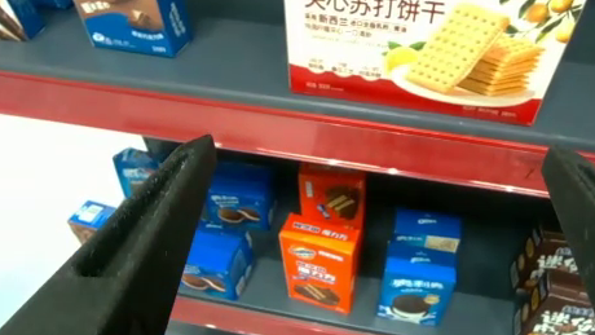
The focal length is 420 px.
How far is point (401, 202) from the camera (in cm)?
79.1
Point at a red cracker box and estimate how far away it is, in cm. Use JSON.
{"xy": [430, 22], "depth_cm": 28.8}
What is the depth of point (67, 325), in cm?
6.8
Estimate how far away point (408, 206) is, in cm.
79.7
